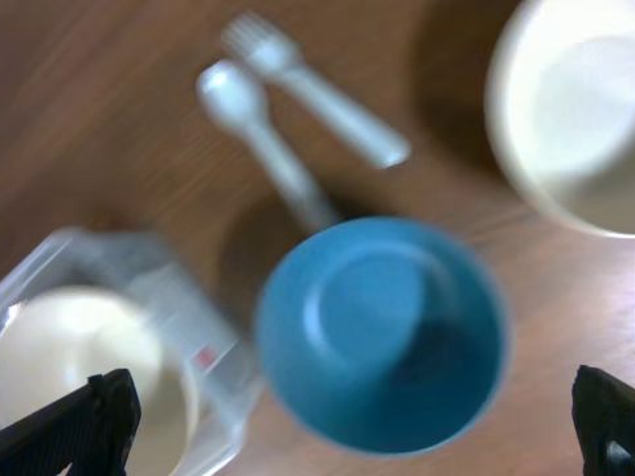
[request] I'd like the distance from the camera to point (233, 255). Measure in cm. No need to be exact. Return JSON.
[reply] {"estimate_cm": 36}
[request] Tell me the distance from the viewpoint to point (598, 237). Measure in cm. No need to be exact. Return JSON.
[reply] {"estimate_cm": 31}
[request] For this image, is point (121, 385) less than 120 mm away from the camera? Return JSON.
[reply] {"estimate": true}
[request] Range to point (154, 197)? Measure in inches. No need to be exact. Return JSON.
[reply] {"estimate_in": 15}
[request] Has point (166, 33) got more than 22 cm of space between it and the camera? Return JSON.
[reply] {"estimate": true}
